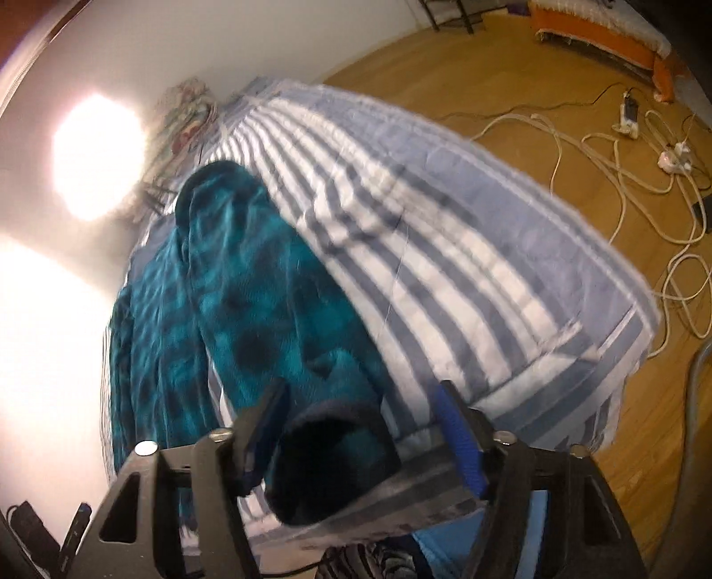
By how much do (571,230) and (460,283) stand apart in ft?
0.25

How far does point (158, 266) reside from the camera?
415 mm

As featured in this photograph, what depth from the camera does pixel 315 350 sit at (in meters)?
0.16

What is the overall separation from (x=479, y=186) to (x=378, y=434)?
163 millimetres

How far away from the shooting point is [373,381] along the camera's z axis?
0.14 m

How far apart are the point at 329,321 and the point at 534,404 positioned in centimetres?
12.7

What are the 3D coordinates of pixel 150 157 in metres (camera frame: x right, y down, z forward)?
(-0.955, -0.684, 0.841)

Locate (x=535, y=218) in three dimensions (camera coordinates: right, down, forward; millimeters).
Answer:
(102, -50, 126)

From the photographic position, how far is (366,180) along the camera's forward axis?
216mm

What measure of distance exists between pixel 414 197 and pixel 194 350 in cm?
24.4

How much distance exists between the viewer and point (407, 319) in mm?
152

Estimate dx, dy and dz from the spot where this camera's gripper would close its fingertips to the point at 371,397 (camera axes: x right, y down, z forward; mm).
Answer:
(6, 10, 4)

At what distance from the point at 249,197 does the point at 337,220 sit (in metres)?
0.14

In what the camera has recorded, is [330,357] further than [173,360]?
No

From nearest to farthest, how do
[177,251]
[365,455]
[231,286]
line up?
[365,455], [231,286], [177,251]

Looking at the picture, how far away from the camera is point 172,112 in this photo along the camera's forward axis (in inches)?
28.19

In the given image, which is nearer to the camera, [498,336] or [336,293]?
[498,336]

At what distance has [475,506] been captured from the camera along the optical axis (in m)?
0.10

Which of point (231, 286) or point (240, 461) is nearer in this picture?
point (240, 461)

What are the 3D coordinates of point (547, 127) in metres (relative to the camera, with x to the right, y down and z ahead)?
(0.529, -0.498, 0.492)

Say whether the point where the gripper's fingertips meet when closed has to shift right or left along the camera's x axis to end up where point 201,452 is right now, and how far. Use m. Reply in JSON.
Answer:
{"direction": "left", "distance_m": 0.047}

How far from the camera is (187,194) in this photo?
0.33 m

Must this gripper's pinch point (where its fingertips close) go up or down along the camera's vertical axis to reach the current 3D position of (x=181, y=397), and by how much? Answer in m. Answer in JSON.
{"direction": "down", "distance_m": 0.054}

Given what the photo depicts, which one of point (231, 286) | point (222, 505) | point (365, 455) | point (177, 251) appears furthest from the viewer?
point (177, 251)

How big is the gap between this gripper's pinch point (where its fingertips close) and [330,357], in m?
0.03

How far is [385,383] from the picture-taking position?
14.3cm

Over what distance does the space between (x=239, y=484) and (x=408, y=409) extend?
0.307ft
